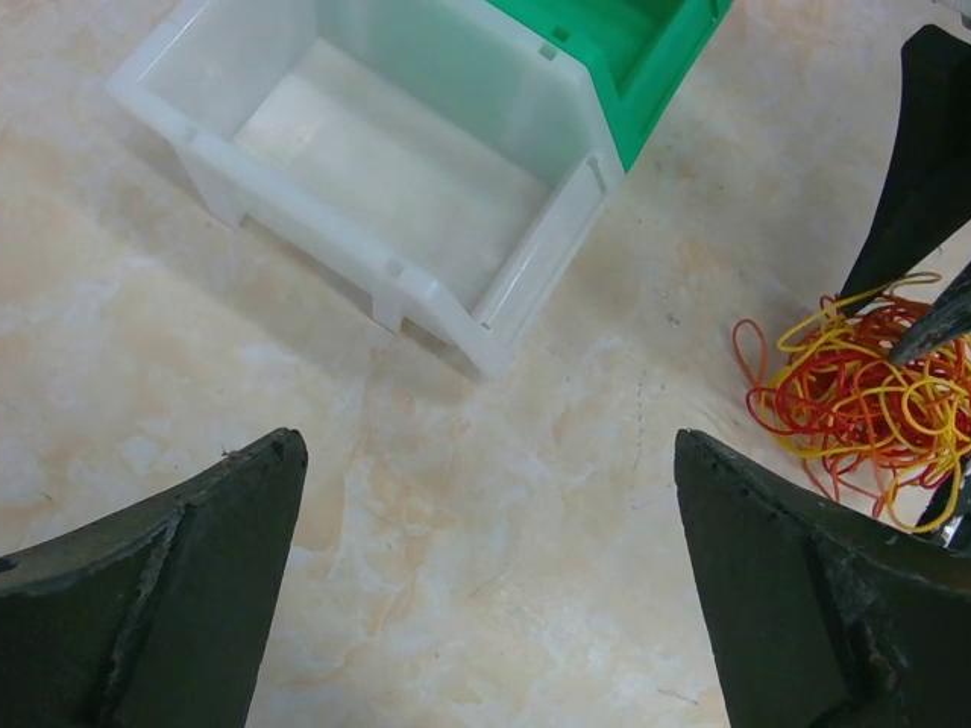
fingertip-to-white bin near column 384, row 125 distance: 23.3 cm
